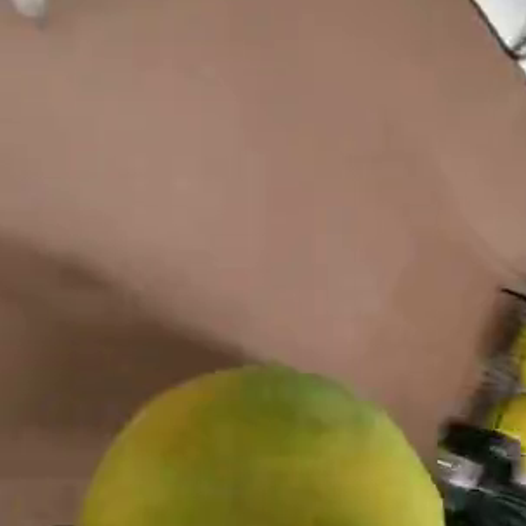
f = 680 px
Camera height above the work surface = 18 in.
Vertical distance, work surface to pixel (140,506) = 14 in.
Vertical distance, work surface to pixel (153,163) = 0 in.
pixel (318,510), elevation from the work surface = 15 in.
